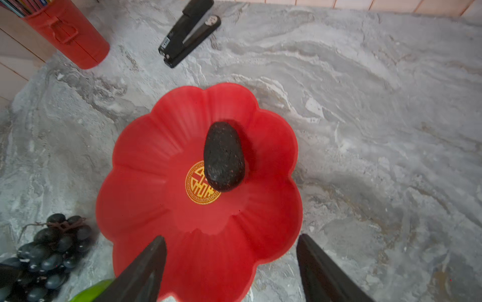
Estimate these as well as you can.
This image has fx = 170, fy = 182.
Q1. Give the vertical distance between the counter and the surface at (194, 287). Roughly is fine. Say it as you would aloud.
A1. four centimetres

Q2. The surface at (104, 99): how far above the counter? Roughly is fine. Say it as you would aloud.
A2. zero centimetres

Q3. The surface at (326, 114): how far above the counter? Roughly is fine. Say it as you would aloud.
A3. zero centimetres

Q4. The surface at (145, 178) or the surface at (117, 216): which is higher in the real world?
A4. the surface at (117, 216)

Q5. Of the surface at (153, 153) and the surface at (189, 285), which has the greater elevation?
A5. the surface at (189, 285)

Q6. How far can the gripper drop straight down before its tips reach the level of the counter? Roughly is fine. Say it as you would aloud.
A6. thirteen centimetres

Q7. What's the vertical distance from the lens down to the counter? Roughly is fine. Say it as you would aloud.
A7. twenty-four centimetres

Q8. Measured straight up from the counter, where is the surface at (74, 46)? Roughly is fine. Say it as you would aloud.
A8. five centimetres

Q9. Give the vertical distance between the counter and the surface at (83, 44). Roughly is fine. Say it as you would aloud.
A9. four centimetres

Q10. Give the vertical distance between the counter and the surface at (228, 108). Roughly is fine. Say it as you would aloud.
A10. three centimetres

